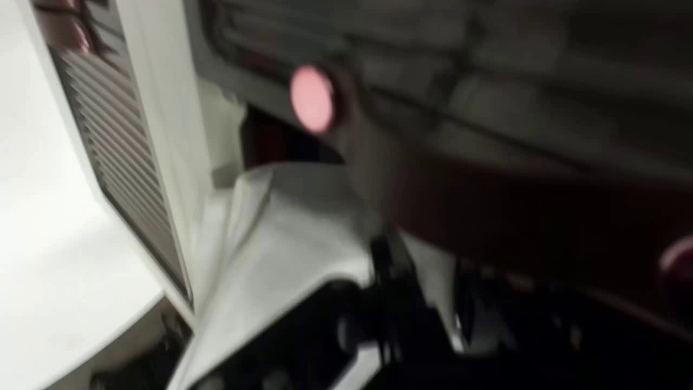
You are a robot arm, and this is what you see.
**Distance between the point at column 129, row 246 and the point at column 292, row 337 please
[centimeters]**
52.4 centimeters

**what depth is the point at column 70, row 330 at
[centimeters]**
53.1 centimeters

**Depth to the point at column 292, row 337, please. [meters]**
0.092 meters

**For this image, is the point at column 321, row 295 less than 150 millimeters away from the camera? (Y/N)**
Y

